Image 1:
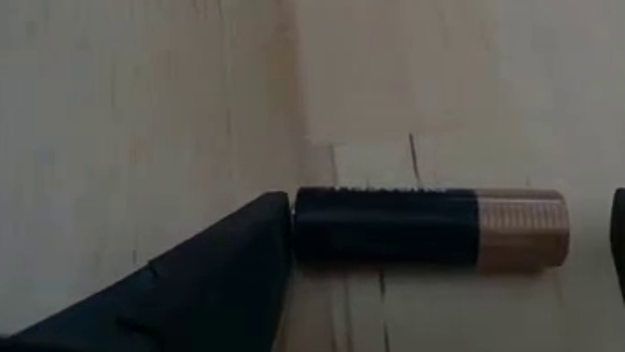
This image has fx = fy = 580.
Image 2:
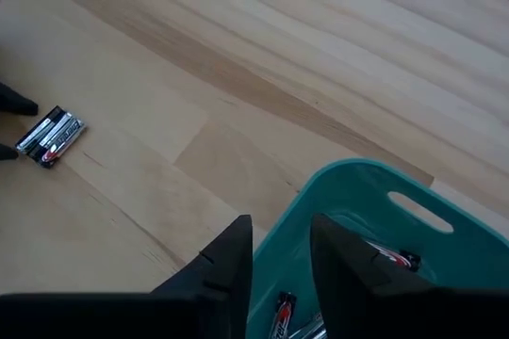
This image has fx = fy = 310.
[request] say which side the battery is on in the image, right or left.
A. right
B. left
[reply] B
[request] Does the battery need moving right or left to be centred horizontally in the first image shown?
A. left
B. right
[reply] A
